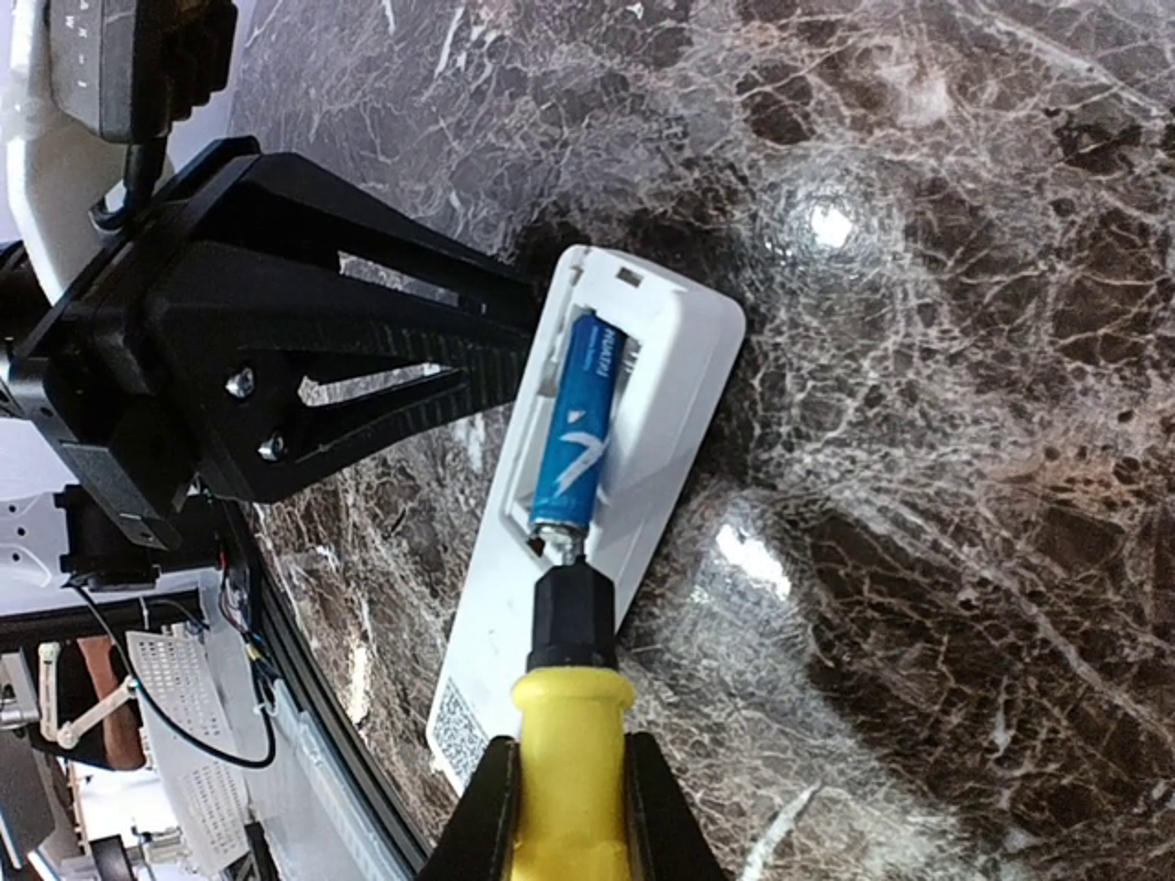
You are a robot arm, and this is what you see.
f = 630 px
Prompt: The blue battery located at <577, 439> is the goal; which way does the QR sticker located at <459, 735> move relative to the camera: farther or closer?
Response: closer

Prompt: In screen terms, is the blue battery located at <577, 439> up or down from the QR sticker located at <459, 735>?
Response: up

